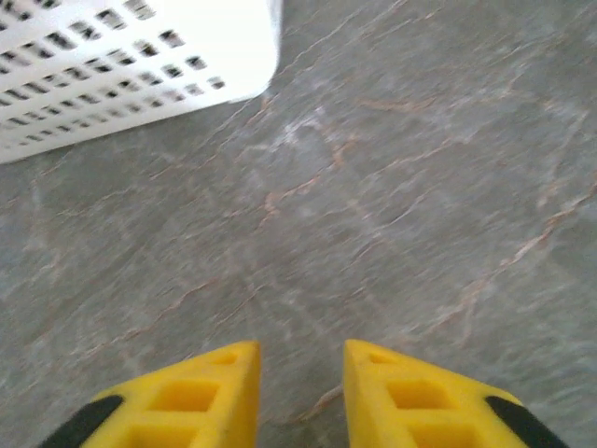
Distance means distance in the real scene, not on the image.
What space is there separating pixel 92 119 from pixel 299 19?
10.8cm

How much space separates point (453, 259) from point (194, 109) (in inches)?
4.92

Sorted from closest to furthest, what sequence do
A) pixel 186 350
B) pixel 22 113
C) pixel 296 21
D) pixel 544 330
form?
1. pixel 544 330
2. pixel 186 350
3. pixel 22 113
4. pixel 296 21

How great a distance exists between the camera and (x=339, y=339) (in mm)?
109

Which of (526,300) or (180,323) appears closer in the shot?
(526,300)

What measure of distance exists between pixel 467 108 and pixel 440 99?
0.034 ft

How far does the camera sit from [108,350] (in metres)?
0.136

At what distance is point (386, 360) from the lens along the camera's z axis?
0.080 metres

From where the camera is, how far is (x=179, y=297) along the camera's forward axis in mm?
135

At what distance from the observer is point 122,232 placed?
159 millimetres

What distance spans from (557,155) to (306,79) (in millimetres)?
99

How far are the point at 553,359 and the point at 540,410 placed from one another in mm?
12

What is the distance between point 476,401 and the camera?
62 millimetres

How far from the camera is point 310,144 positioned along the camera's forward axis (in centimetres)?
14.3

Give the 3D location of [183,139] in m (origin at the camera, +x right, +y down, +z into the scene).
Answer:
(-0.056, -0.038, 0.170)

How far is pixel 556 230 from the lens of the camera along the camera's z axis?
101mm

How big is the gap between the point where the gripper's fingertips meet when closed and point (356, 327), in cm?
2.2

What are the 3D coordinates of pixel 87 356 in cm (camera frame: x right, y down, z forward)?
(-8.2, 5.2, 13.8)

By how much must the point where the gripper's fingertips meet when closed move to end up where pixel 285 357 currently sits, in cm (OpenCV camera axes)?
(-0.5, 0.7, 1.9)

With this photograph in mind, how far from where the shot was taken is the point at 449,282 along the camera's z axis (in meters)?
0.105

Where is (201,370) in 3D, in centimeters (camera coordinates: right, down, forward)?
(-2.0, 3.0, 7.4)

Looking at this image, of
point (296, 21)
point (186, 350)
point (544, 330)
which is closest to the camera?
point (544, 330)

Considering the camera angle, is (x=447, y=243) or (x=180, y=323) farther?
(x=180, y=323)

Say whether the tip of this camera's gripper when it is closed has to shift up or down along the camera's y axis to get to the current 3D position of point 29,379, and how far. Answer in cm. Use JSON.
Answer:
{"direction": "down", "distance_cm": 2.8}

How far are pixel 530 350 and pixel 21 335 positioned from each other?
189 mm

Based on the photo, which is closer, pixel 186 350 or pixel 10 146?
pixel 186 350

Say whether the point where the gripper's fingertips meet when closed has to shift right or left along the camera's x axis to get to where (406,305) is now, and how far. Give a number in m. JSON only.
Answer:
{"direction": "right", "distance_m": 0.030}
